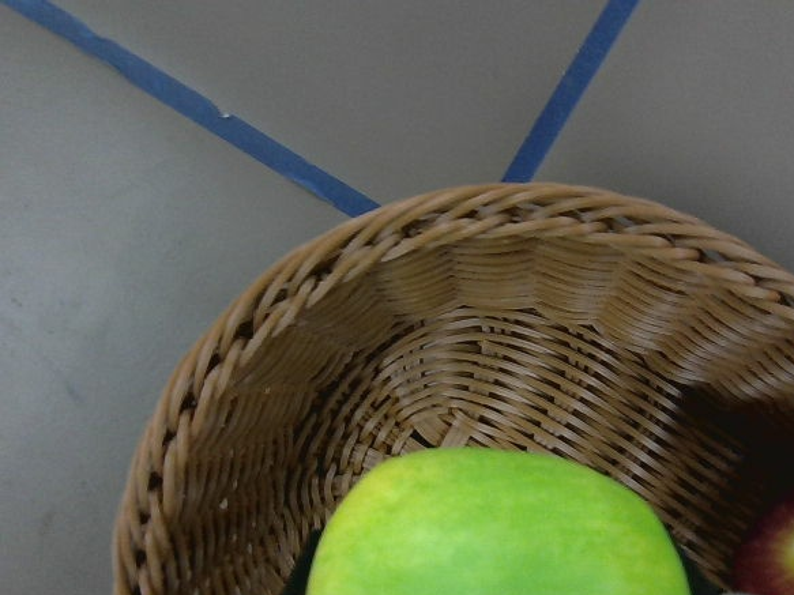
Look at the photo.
Prompt: sideways and vertical correction to aim the gripper at the apple near (455, 550)?
Response: The lateral and vertical move bringing the gripper in line with the apple near (455, 550) is 0.3 inches left and 0.4 inches up.

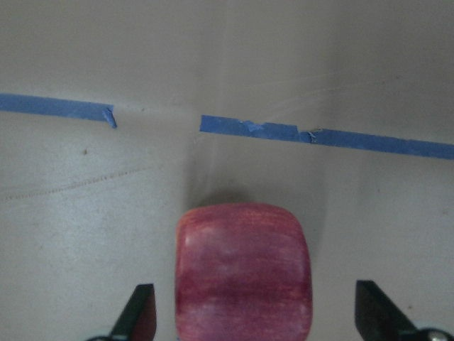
Prompt: sideways and vertical correction to aim the gripper at the apple?
Response: The lateral and vertical move bringing the gripper in line with the apple is 0.2 inches left and 0.4 inches up.

